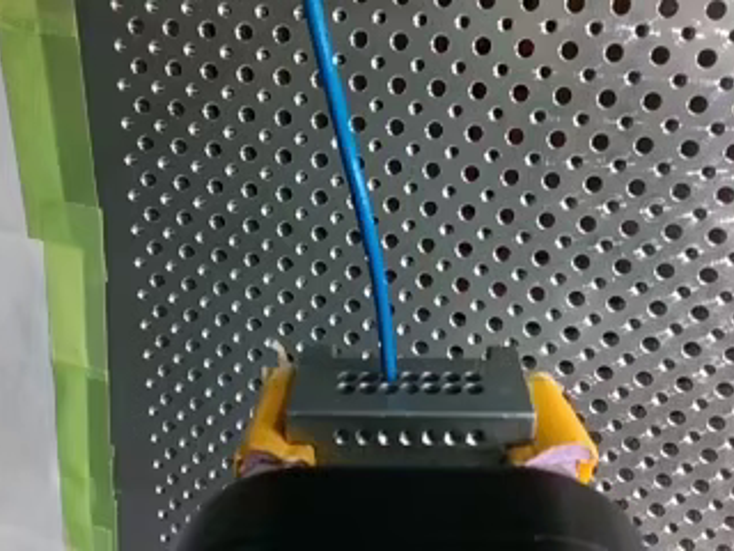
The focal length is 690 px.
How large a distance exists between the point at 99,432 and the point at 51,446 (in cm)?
4.5

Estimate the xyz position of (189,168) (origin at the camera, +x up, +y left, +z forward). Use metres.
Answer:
(0.059, 0.098, 0.389)

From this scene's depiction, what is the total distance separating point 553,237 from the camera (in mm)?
349

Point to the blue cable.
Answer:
(356, 193)

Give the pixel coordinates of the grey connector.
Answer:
(411, 398)

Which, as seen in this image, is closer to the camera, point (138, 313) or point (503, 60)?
point (503, 60)

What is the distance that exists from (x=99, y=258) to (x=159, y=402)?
0.10 m

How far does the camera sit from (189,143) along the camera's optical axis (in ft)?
1.26

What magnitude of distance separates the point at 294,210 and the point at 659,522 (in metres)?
0.27

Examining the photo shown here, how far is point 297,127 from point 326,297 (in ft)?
0.31

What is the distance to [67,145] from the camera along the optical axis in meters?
0.40

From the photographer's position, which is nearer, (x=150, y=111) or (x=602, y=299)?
(x=602, y=299)

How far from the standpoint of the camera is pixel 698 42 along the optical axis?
305 mm

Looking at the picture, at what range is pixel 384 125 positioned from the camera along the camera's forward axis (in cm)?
35.3

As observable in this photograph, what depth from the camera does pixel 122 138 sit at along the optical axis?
1.290 ft

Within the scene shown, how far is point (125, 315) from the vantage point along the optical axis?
1.418 ft

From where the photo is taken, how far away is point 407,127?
35.0 cm

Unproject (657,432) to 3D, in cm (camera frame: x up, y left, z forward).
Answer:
(-8.6, -15.9, 37.2)

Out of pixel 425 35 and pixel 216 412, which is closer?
pixel 425 35
